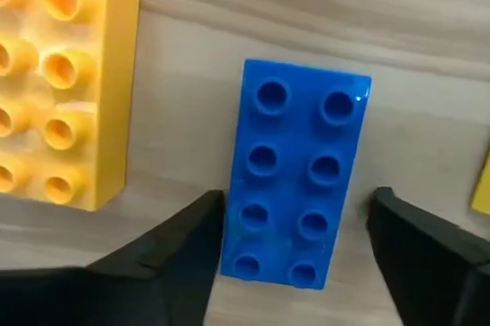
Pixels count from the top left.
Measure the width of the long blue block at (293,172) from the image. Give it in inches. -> 1.2 in, roughly.
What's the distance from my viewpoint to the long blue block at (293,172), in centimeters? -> Looks like 8.7 cm.
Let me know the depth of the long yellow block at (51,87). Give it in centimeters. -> That's 8.3 cm.
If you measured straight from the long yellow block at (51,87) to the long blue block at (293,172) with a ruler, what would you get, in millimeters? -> Around 67 mm.
